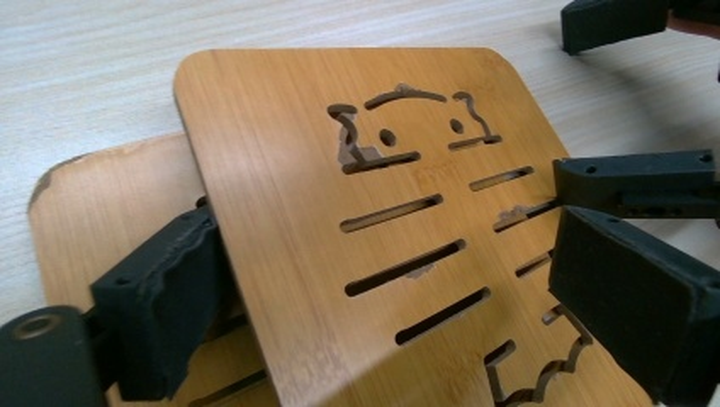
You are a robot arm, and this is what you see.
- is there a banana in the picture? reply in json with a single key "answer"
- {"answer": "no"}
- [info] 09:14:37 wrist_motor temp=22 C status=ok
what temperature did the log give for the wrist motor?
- the log put the wrist motor at 22 C.
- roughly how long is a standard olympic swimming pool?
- 50 metres
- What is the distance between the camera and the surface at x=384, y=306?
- About 9.1 cm
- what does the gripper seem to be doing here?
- picking up or stacking wooden trivets
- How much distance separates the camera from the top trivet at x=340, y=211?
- About 9.7 cm
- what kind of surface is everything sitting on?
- a pale wood-grain tabletop
